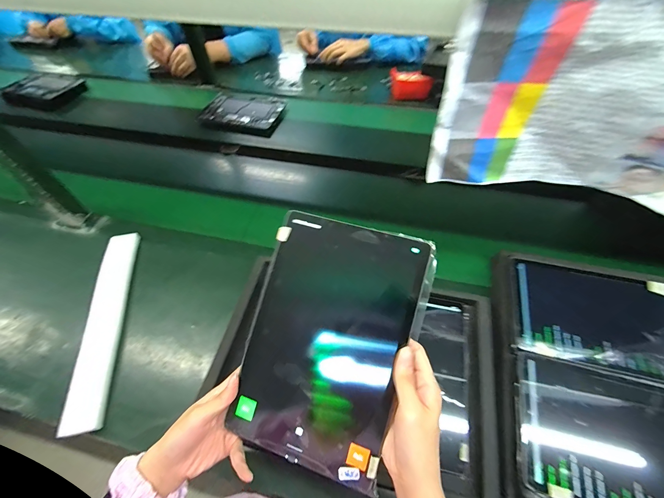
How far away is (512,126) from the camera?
0.33m

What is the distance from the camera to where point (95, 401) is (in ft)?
1.44

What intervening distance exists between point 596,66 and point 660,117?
0.09m

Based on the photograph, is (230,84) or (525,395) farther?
(230,84)

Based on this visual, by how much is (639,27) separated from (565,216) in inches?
26.14

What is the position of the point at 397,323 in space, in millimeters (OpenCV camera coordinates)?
(68, 78, 304)

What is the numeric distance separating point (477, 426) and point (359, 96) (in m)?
1.03

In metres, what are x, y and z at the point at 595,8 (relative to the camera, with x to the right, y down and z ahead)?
(0.209, -0.190, 0.232)

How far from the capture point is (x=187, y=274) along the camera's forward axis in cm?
58.3

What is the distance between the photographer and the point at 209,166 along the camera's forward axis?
85.0 centimetres

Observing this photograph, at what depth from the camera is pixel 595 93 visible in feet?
0.93

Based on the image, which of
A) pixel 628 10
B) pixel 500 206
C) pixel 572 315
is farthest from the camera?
pixel 500 206

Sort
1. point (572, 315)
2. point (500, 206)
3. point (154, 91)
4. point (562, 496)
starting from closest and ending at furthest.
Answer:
point (562, 496) → point (572, 315) → point (500, 206) → point (154, 91)

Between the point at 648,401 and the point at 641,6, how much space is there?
18.88 inches

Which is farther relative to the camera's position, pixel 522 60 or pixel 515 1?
pixel 522 60

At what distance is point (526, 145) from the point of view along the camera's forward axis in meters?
0.35

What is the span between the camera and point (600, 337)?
1.510 ft

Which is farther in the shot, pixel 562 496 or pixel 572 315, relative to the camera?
pixel 572 315

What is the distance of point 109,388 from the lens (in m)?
0.45

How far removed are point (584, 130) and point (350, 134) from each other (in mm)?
688

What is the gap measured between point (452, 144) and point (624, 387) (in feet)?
1.41

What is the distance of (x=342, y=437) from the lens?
0.29 metres

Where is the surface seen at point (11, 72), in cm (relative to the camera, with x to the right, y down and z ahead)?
(-111.7, -61.3, 102.1)
